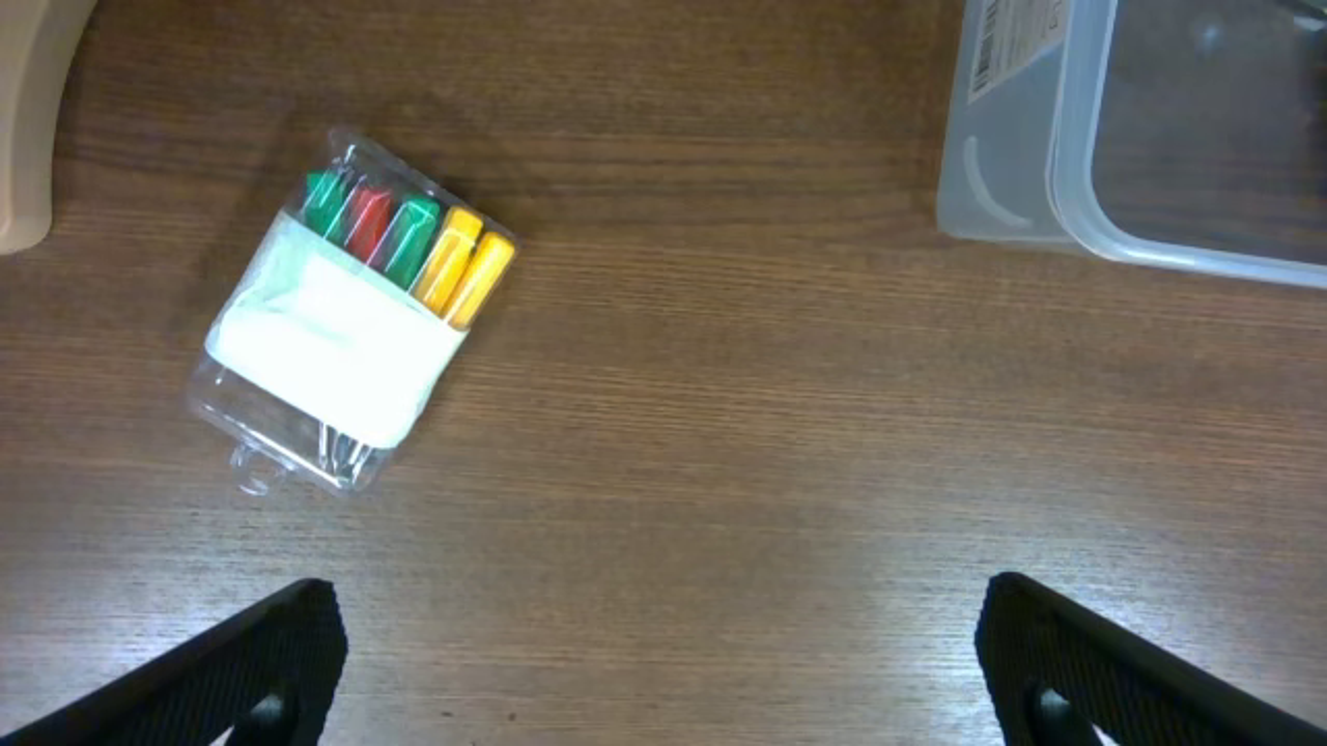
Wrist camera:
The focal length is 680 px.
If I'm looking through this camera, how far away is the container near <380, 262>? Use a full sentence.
The container near <380, 262> has a depth from the camera of 220 millimeters.

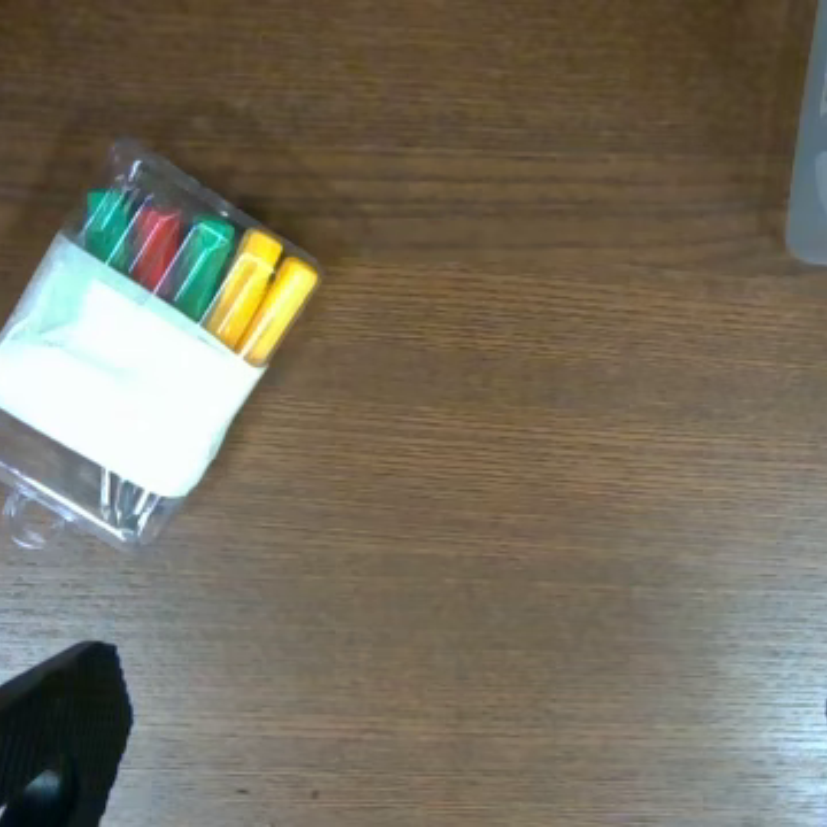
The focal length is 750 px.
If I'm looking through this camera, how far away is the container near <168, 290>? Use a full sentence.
The container near <168, 290> has a depth from the camera of 220 millimeters.

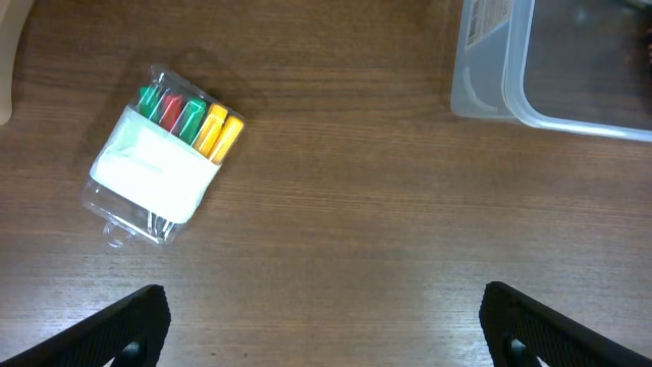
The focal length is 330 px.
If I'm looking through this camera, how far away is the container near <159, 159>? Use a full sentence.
The container near <159, 159> has a depth from the camera of 215 millimeters.

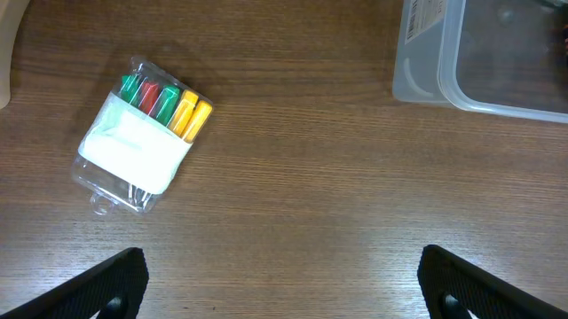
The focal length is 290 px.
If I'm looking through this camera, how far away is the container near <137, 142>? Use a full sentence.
The container near <137, 142> has a depth from the camera of 215 millimeters.

